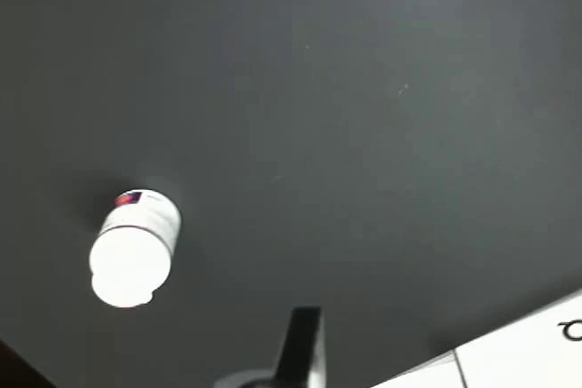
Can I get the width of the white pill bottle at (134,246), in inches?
2.2 in
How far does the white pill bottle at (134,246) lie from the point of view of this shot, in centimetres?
47.4 cm
